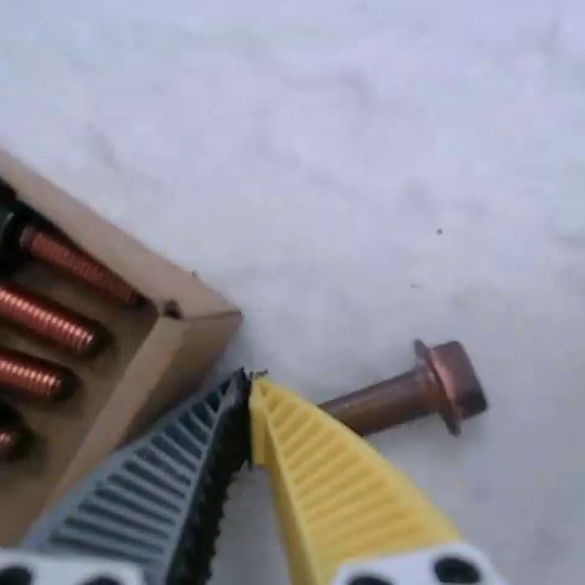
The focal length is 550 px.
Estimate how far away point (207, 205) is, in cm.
13.1
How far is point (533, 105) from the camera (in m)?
0.122
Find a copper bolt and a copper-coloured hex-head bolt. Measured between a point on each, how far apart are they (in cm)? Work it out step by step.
Copper bolt: at (49, 246), depth ≈ 12.8 cm
Copper-coloured hex-head bolt: at (34, 378), depth ≈ 12.8 cm
Gap in the image plane ≈ 3.1 cm
Depth gap = 12.8 - 12.8 = 0.0 cm
Distance = √(gap in the image plane² + depth gap²) = √(3.1² + 0.0²) = 3.1 cm
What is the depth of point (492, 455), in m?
0.127
